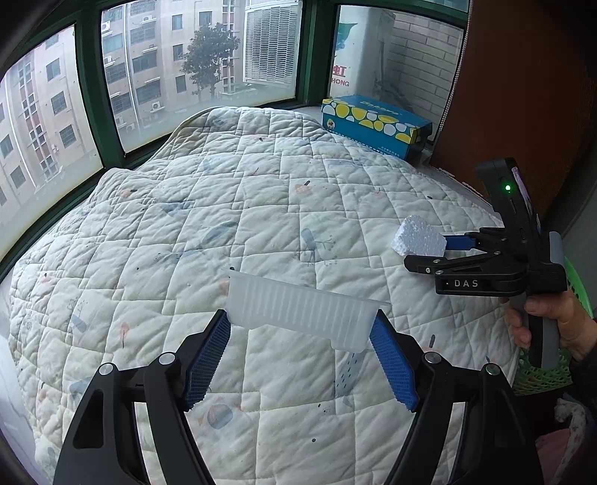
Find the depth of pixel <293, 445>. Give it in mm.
132 mm
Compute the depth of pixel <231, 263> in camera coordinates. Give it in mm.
238 mm
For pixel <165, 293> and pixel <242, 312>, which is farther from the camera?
pixel <165, 293>
